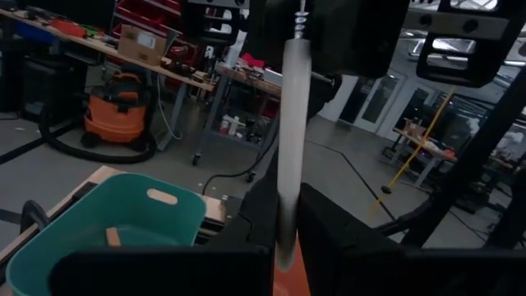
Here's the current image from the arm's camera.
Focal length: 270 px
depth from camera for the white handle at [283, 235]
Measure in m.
approx. 0.098 meters
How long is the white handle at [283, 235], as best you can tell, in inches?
approx. 3.4 inches
